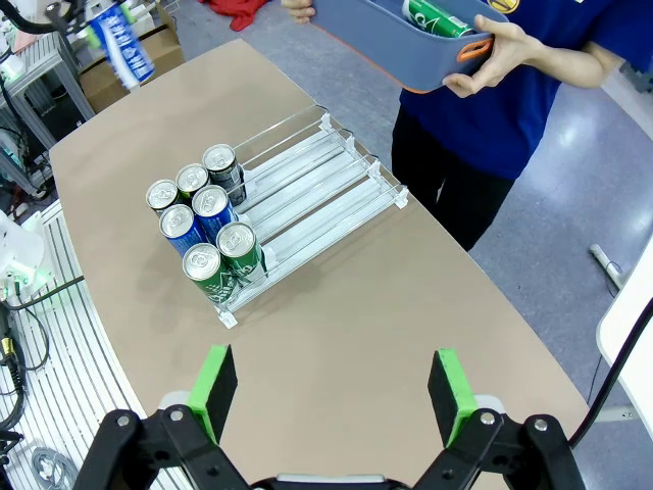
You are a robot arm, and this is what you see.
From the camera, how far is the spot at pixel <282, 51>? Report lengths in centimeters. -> About 207.6 cm.
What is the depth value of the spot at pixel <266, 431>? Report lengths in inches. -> About 19.6 in.
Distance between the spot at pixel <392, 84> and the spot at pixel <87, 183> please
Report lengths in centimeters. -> About 179.9 cm.
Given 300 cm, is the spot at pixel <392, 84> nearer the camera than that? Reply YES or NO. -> YES.
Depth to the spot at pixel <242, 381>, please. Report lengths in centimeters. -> About 52.7 cm.
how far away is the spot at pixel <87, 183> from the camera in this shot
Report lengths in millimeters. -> About 676 mm.
